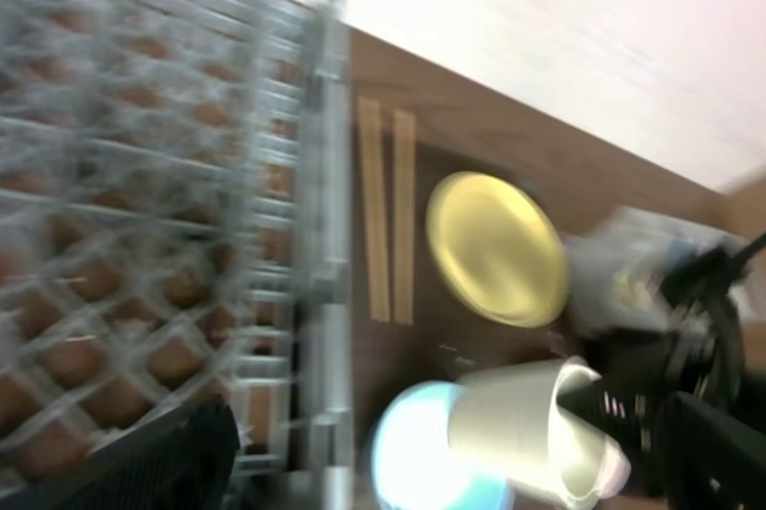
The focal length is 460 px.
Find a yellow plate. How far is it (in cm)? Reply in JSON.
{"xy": [491, 233], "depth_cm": 53.8}
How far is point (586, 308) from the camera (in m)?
0.575
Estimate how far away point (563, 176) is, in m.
0.688
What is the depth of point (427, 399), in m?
0.374
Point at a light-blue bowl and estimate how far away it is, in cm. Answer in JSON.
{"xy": [422, 479], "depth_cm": 37.4}
